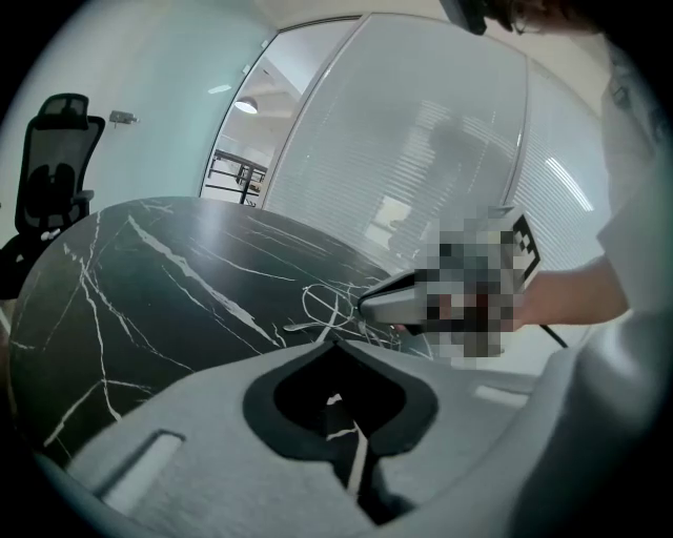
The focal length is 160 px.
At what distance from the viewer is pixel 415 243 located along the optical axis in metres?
0.635

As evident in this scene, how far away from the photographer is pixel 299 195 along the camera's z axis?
0.783 metres

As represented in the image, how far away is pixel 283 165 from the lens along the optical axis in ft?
2.563

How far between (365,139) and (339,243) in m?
0.512

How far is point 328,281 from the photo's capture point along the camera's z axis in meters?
0.312

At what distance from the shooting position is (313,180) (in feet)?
2.424

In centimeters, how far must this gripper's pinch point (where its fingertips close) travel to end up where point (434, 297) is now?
8.4

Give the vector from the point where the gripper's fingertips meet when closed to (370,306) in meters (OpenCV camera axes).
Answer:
(0.026, -0.013, 0.041)

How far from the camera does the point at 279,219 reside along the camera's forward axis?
0.589 metres

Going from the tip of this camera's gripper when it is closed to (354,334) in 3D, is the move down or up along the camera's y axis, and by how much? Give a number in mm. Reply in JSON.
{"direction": "down", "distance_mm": 41}

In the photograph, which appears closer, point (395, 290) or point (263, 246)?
point (395, 290)

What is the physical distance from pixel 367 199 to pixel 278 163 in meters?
0.557

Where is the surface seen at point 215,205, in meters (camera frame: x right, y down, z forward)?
(-0.392, -0.195, 0.424)

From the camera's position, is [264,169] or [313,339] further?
[264,169]

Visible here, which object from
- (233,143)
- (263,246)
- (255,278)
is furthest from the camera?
(233,143)

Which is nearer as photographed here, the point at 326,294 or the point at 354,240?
the point at 326,294

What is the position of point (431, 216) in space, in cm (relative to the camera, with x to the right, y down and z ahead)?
(40.3, -20.4, 59.2)

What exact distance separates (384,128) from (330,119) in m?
0.287

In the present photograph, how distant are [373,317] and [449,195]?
684 millimetres

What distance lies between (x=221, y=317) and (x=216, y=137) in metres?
1.817

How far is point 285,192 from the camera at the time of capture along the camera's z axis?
808mm

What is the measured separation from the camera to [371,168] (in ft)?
2.089

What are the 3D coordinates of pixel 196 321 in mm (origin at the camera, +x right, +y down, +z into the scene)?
(-133, 53, 118)

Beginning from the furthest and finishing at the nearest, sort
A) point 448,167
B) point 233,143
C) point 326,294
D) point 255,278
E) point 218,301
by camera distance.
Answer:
1. point 233,143
2. point 448,167
3. point 326,294
4. point 255,278
5. point 218,301

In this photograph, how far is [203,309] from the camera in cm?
13.2

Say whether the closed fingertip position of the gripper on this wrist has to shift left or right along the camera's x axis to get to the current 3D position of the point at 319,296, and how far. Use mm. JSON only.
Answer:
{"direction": "left", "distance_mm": 34}

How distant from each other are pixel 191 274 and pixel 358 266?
406 mm
